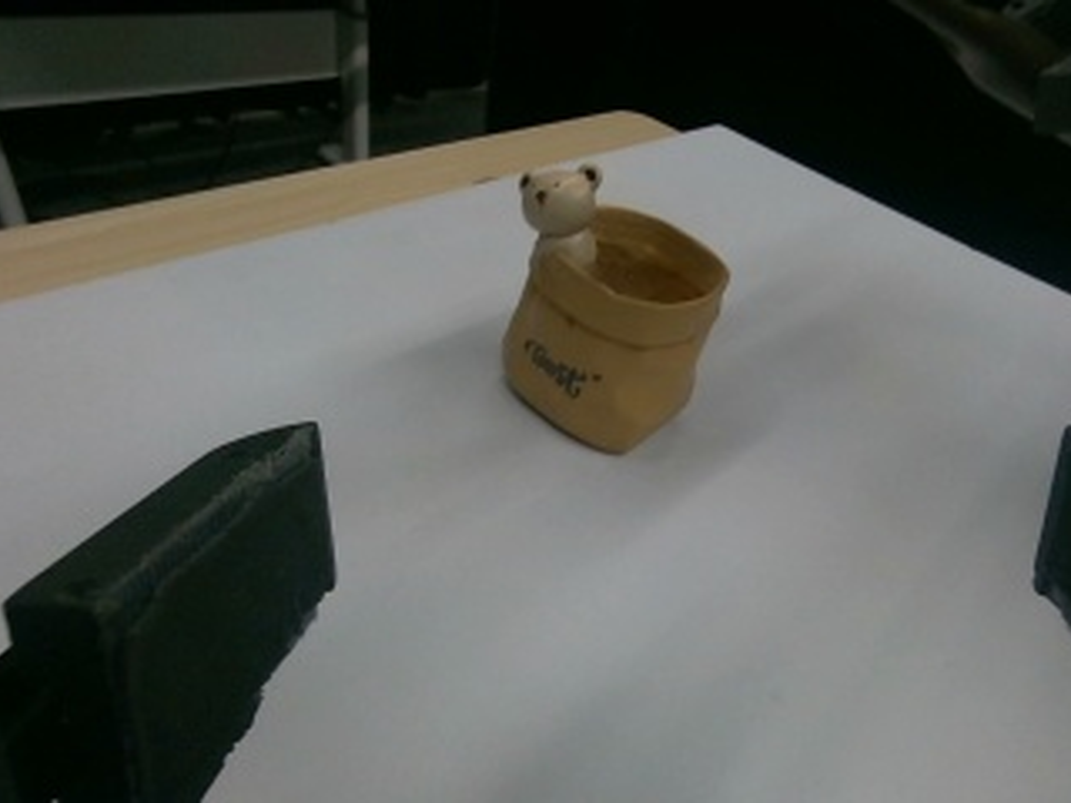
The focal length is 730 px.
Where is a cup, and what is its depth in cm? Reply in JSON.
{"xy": [617, 342], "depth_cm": 27.2}
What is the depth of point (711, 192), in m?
0.541
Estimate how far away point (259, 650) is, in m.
0.072
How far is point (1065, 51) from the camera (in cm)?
20.3
